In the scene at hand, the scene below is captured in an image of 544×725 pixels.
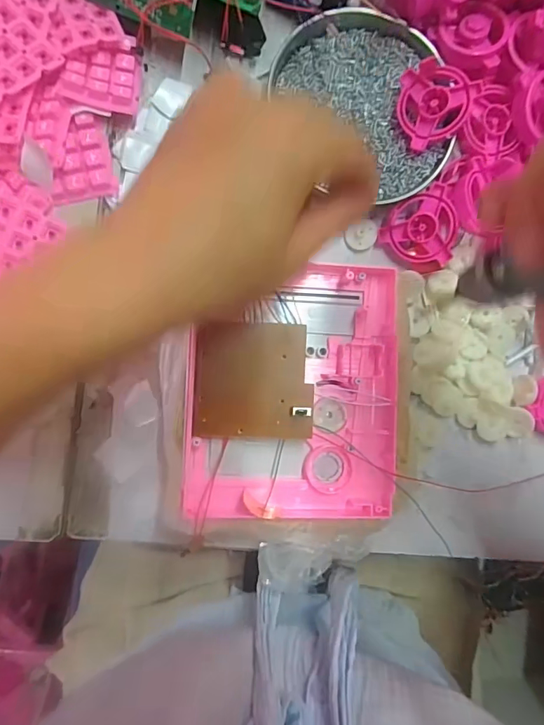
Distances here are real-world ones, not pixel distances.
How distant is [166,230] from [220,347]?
12.3cm

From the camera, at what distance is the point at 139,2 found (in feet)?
0.955

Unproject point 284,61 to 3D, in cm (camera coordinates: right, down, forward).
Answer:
(0.9, -21.4, 32.1)

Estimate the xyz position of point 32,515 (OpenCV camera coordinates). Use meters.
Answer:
(-0.156, 0.100, 0.296)

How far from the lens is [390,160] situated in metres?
0.332

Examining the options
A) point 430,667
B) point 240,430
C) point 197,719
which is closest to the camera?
point 197,719

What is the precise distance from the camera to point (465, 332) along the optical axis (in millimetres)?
339

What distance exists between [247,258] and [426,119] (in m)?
0.233

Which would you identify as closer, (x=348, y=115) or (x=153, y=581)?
(x=348, y=115)

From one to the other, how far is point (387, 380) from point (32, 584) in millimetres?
706

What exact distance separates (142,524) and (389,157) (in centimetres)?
31.5

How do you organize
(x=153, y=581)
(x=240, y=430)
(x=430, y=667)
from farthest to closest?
(x=153, y=581), (x=430, y=667), (x=240, y=430)

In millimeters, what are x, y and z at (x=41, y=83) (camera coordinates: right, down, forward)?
(-147, -178, 289)

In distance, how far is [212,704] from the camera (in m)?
0.209

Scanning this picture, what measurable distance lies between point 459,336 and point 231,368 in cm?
17.1

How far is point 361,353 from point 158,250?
174 mm

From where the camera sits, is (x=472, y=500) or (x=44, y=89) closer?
(x=44, y=89)

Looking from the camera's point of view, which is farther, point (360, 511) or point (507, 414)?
point (507, 414)

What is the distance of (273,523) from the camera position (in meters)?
0.289

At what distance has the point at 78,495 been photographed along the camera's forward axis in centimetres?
31.0

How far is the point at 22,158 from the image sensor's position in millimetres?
284

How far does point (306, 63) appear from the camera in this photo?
1.073 ft

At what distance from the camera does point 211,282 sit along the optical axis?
0.558ft
